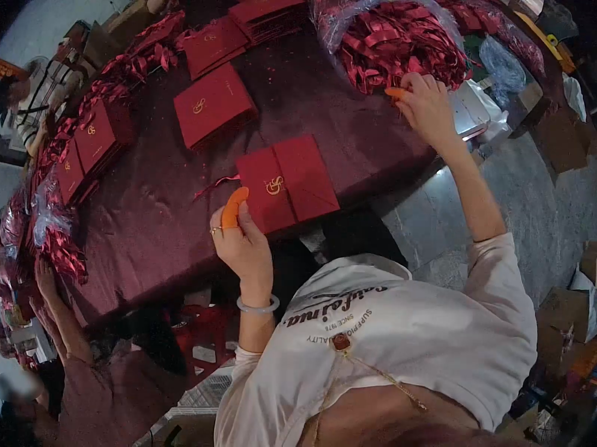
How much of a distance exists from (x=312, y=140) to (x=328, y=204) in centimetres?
11.4

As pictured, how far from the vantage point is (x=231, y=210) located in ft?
0.90

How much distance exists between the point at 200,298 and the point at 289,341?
2.920 ft

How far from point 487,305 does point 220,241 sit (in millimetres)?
332

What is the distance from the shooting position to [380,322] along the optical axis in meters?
0.23

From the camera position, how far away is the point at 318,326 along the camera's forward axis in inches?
10.35

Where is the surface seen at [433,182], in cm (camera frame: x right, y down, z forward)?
(73.6, -22.8, 107.6)

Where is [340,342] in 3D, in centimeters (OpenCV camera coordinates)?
(4.9, 13.8, 23.7)

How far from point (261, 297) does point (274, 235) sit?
0.55m

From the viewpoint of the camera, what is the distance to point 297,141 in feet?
1.24

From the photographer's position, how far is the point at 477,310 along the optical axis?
181mm

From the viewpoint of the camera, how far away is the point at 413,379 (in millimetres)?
147

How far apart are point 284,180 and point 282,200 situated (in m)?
0.03

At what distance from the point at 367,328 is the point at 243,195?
0.734 ft

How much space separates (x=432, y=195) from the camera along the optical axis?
42.00 inches

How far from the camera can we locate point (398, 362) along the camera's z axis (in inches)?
6.83

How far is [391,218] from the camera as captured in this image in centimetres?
109.9

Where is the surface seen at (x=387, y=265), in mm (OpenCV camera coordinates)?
(205, 96, 494)
